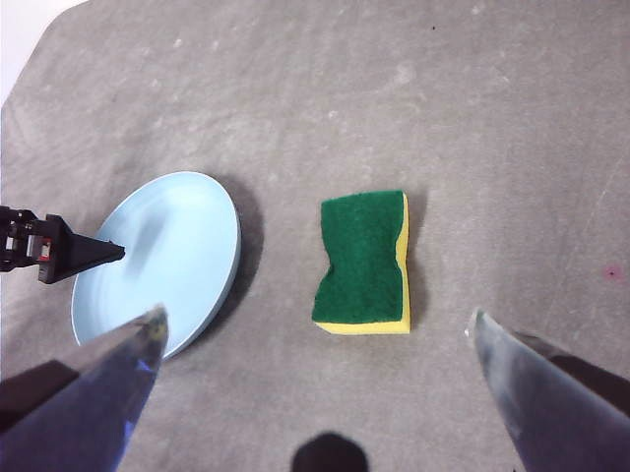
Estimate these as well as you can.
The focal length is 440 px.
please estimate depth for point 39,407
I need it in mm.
Approx. 77 mm.
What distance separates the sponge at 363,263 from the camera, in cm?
Approx. 30.9 cm.
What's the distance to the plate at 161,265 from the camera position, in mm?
Approx. 438 mm.
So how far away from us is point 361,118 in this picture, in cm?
Approx. 40.9 cm.
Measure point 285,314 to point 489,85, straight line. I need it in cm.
Approx. 24.9 cm.
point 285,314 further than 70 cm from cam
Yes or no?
No.
